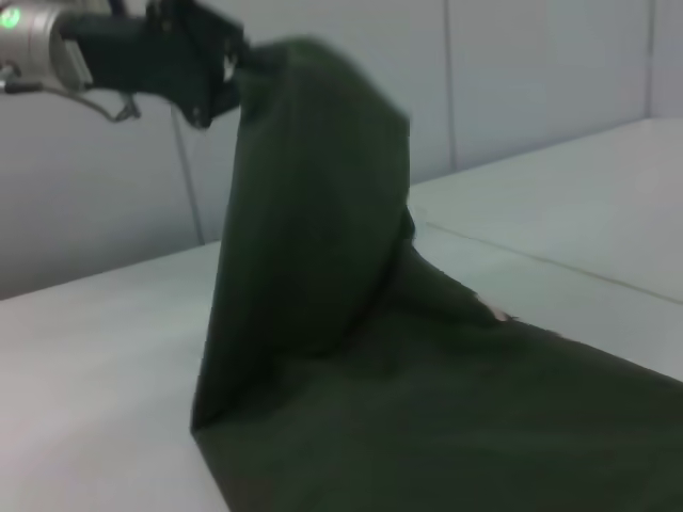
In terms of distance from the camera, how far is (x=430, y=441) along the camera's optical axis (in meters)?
0.358

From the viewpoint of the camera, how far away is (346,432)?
14.73 inches

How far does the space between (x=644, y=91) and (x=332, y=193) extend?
0.860 m

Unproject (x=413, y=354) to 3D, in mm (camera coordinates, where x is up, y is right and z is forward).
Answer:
(-68, 46, 451)

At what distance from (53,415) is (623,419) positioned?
36.7cm

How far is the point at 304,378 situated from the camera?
1.434ft

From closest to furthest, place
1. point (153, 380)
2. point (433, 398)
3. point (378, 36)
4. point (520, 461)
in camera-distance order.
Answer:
1. point (520, 461)
2. point (433, 398)
3. point (153, 380)
4. point (378, 36)

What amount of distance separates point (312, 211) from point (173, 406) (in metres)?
0.162

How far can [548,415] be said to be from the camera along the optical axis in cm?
36.8

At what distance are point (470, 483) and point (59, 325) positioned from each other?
0.436 metres

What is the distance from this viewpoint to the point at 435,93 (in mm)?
933

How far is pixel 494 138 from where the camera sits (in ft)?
3.276

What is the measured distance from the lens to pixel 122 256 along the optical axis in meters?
0.801

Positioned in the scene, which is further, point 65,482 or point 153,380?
point 153,380

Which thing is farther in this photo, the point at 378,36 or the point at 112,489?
the point at 378,36

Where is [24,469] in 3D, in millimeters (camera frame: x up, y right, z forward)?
(-129, -196, 395)

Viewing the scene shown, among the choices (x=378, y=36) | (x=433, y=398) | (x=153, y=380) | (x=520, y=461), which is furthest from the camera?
(x=378, y=36)

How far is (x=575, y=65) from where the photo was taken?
102.5 cm

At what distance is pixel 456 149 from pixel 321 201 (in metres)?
0.571

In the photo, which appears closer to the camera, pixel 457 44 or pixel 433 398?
pixel 433 398

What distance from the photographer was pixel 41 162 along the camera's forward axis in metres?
0.743

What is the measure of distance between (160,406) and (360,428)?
150 millimetres

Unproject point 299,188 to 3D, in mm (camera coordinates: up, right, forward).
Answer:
(46, -32, 432)
